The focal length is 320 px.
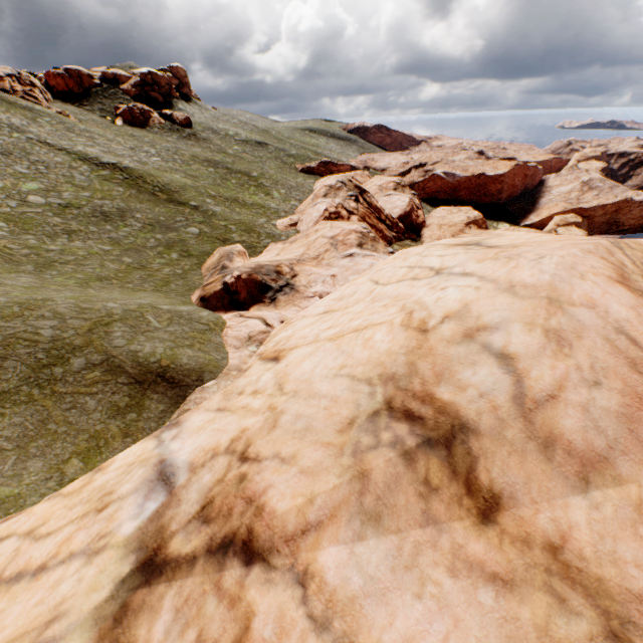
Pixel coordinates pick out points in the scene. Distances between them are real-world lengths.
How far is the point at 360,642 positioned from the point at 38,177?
4417cm

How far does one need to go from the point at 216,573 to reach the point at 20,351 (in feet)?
51.8

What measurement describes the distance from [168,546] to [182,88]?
97622 millimetres

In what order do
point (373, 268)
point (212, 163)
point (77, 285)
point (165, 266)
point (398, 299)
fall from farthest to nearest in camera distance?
point (212, 163) → point (165, 266) → point (77, 285) → point (373, 268) → point (398, 299)

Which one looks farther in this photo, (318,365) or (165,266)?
(165,266)

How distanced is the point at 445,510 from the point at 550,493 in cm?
87

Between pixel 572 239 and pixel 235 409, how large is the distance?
596cm

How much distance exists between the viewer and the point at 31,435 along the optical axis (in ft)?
38.1

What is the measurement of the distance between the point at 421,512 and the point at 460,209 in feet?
215

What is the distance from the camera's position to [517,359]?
335cm

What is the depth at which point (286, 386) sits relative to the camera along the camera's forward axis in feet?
14.3

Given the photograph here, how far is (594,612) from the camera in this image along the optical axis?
2.14 meters

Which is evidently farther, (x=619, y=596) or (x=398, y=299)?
(x=398, y=299)

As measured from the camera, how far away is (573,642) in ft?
6.76

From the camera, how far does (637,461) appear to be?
2701mm

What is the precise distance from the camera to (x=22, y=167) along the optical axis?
106 feet

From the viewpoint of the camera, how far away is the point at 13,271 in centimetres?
2030

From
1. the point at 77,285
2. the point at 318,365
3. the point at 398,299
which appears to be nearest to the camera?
the point at 318,365

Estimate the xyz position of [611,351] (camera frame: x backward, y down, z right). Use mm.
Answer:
(-3262, 301, 2941)

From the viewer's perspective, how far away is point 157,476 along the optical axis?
12.2 feet

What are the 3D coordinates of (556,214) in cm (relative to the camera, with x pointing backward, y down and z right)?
(-6412, -2134, 4679)

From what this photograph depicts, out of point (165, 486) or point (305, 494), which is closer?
point (305, 494)

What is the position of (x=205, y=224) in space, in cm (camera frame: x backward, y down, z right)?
(-3588, -1082, -1295)
